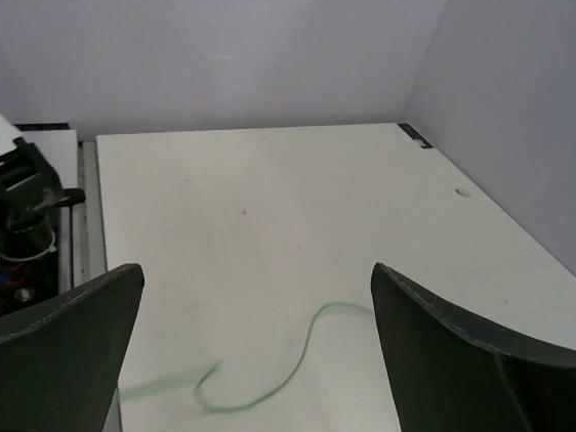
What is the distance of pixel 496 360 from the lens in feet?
0.228

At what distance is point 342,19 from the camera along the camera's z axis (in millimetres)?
784

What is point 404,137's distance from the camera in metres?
0.926

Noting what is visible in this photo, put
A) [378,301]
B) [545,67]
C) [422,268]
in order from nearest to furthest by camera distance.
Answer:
1. [378,301]
2. [422,268]
3. [545,67]

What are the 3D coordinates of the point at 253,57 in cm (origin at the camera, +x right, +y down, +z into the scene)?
(-6.6, -29.9, 76.7)

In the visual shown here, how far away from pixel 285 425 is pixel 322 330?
127 millimetres

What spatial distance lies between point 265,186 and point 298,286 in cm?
21.8

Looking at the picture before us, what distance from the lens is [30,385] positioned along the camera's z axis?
0.079m

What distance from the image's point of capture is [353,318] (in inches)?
20.37

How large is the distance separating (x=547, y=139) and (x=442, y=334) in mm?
733

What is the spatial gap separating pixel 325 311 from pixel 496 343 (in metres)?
0.450

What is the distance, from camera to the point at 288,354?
1.512ft

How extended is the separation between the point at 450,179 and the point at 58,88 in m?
0.747

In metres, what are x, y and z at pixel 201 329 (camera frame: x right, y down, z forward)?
(-0.102, 0.134, 0.466)

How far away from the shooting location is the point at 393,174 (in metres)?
0.799

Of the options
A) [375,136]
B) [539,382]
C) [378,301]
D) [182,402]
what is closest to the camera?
[539,382]

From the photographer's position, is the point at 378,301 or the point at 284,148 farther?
the point at 284,148

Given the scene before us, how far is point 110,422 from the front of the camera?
0.372 m

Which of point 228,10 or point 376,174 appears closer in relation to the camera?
point 228,10

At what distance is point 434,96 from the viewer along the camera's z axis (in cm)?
90.4

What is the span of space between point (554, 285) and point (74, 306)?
0.721 m

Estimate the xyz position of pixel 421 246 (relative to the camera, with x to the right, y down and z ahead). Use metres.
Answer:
(0.214, 0.049, 0.650)

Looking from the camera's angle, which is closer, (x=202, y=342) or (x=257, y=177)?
(x=202, y=342)
